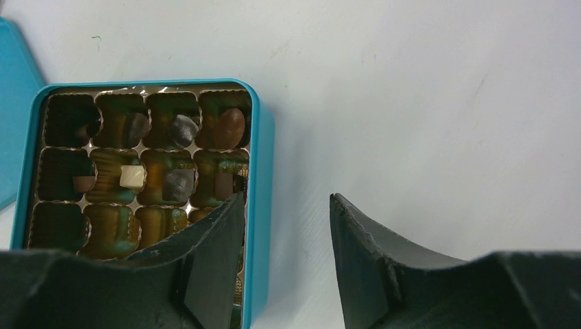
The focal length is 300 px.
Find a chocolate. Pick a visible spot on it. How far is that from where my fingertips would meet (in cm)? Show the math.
Where the fingertips would meet: pixel (285, 199), depth: about 15.0 cm
Chocolate: pixel (229, 129), depth: about 23.6 cm
Ahead = object depth - fingertip depth = 23.6 - 15.0 = 8.6 cm
Right of the fingertips: about -4.6 cm
Down from the fingertips: about -4.5 cm
Straight-line distance = sqrt(ahead^2 + right^2 + down^2) = sqrt(8.6^2 + (-4.6)^2 + (-4.5)^2) = 10.7 cm
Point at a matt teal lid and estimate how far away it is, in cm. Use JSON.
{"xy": [20, 78], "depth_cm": 30.1}
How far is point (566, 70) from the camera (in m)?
0.231
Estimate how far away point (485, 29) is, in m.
0.243
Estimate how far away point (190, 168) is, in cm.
24.2
